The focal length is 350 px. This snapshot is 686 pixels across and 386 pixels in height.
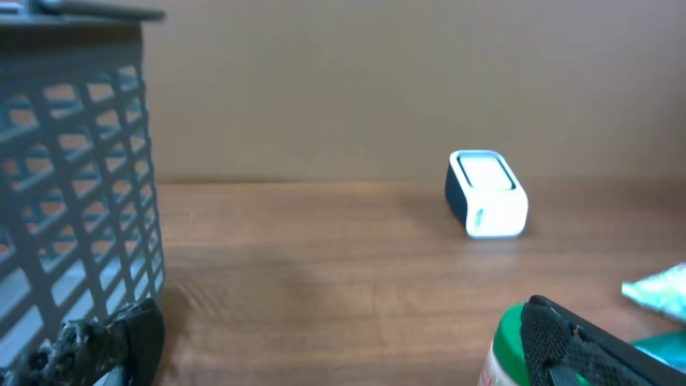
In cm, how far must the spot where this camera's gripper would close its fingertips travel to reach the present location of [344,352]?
25.3

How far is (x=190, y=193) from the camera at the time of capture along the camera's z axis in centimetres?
58.9

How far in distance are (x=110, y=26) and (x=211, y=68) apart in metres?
0.333

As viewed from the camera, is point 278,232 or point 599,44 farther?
point 599,44

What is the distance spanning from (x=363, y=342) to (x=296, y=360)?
0.214ft

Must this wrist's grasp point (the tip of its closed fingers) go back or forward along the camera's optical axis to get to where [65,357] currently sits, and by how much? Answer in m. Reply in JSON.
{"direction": "back", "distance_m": 0.030}

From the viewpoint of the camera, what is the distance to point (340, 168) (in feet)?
2.100

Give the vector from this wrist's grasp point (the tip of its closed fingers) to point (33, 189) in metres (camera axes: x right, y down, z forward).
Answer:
(-0.150, -0.036, 0.072)

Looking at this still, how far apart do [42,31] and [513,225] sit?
0.516 metres

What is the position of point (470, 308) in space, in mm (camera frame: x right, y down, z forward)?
(135, 124, 375)

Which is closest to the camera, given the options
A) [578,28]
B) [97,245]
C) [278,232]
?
[97,245]

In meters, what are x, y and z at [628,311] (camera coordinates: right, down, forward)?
(0.309, 0.128, 0.375)

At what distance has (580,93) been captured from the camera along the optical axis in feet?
1.980

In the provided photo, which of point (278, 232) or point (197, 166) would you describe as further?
point (197, 166)

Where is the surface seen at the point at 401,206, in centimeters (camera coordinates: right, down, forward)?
(9.2, 2.0, 57.0)

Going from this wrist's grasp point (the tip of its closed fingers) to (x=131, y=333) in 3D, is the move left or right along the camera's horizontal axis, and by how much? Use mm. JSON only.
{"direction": "left", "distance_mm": 49}

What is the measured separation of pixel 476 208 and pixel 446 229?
0.189ft

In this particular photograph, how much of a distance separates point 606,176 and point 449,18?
45.9 cm

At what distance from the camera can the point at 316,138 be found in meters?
0.610

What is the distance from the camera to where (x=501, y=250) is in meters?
0.470

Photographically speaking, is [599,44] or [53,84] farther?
[599,44]

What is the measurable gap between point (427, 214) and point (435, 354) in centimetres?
26.0

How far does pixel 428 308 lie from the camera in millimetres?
373

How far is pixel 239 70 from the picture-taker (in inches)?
21.56

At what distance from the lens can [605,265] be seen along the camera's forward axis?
444mm

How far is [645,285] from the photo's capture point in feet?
1.243

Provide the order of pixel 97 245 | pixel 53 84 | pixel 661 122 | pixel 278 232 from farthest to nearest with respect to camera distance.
pixel 661 122
pixel 278 232
pixel 97 245
pixel 53 84
